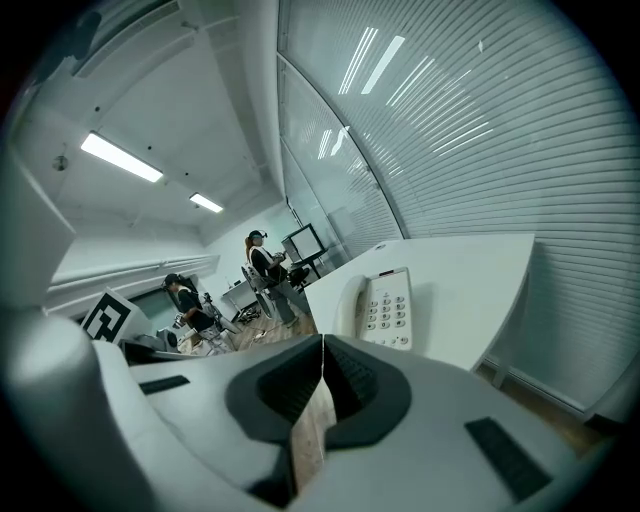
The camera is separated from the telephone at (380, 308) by 30 cm.
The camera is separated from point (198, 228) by 415 cm.
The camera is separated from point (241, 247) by 443 cm.
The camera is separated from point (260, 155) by 320 cm.
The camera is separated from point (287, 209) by 473 cm.
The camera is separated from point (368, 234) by 116 cm.
